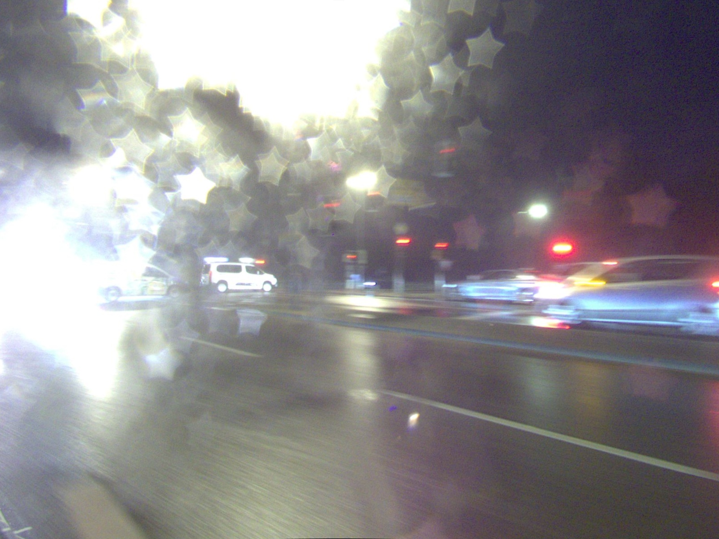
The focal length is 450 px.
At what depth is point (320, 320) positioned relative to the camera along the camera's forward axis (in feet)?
38.5

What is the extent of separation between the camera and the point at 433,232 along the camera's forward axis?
28085 millimetres

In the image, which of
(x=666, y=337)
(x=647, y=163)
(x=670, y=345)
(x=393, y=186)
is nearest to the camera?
(x=670, y=345)

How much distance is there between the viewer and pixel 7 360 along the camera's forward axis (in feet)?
23.9

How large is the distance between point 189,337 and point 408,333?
458 centimetres

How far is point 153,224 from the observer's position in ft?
192

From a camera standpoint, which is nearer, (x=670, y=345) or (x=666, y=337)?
(x=670, y=345)

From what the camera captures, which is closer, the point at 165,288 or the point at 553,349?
the point at 553,349

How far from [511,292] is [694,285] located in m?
9.54

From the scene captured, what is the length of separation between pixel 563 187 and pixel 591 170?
2141 millimetres

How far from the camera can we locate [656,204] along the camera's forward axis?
1470 inches

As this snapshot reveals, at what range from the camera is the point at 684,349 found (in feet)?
21.6

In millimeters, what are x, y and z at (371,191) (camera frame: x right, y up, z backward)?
(719, 4651, -27377)

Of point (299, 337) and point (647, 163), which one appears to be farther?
point (647, 163)

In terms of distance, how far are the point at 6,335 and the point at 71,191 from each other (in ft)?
33.5

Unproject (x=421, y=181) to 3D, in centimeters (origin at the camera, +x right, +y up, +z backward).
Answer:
(384, 534, -2806)

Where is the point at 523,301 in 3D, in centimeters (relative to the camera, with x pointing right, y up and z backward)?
(639, -121, -1778)

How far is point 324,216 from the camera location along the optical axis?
1293 centimetres

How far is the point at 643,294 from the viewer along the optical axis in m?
9.19

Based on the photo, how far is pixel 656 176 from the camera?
37063mm

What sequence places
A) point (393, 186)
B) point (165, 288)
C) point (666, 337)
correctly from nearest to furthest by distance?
point (666, 337) → point (165, 288) → point (393, 186)

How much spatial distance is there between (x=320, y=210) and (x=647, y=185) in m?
32.8

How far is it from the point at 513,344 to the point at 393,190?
20.2 metres
